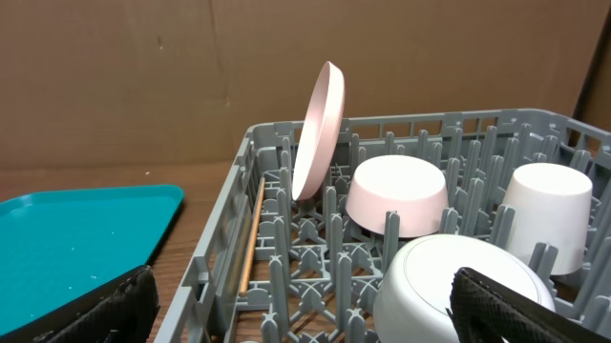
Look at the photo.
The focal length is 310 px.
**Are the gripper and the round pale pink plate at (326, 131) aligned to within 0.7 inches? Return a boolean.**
false

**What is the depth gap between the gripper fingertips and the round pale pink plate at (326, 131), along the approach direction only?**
231 millimeters

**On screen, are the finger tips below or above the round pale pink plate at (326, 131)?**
below

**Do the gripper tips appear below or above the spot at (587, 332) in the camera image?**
above

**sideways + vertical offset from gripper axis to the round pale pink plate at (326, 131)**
right 22 millimeters, then down 24 millimeters

